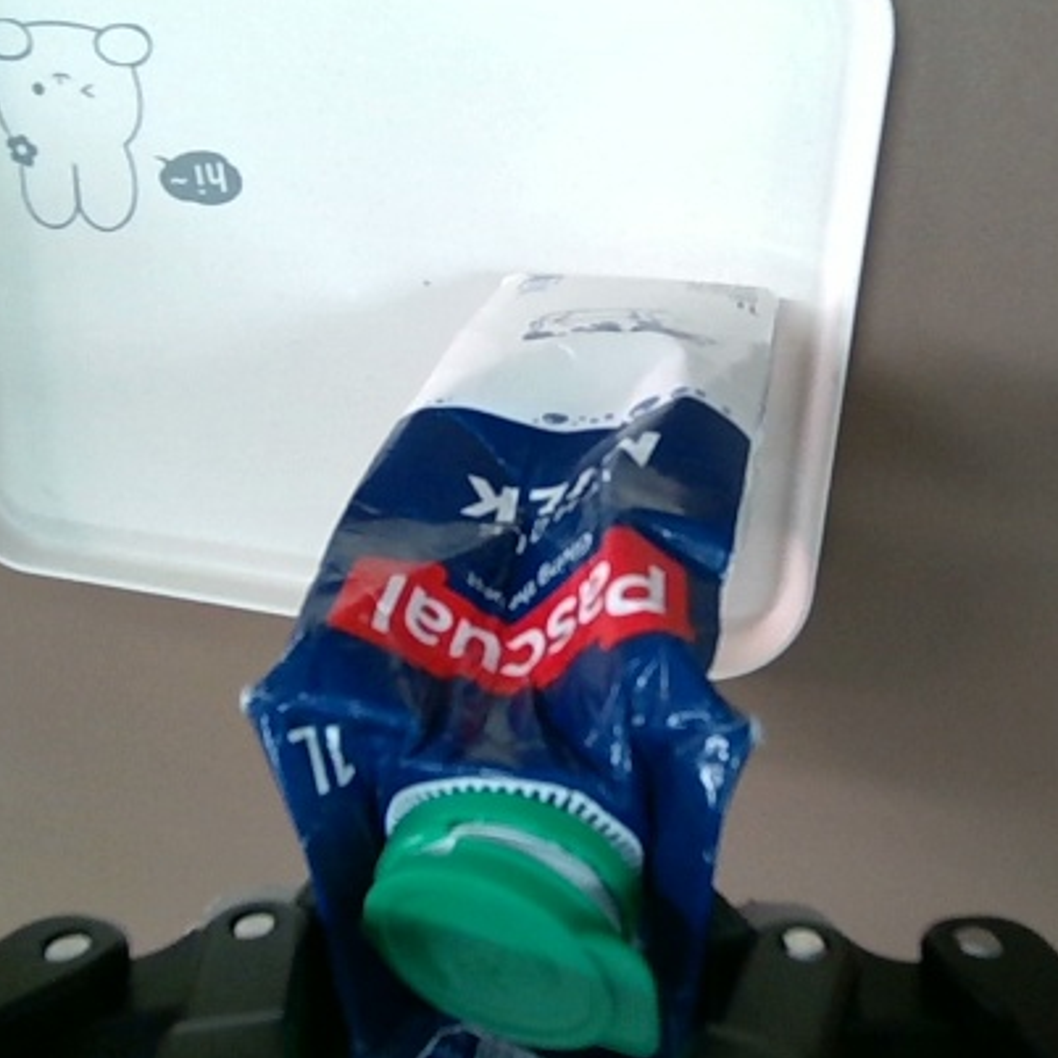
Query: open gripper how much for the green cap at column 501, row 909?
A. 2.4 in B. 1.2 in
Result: B. 1.2 in
